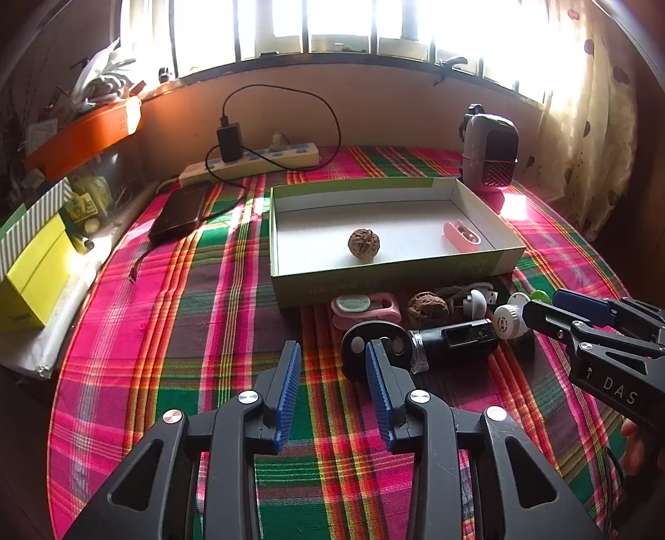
- Quick one: depth of the pink case at 461,235 (centimetres)?
= 23.8
- How far away does the pink-and-green case at 366,306 sit from the point where this was shot (centimetres)?
= 16.8
- does the black power bank at 178,212 exceed 12 centimeters in distance from the camera
= Yep
- Would the black round-headed torch at 457,339 be farther from the viewpoint than the open green box at 478,266?
= Nope
- Range to the walnut at 364,244 (centimetres)?
= 21.9
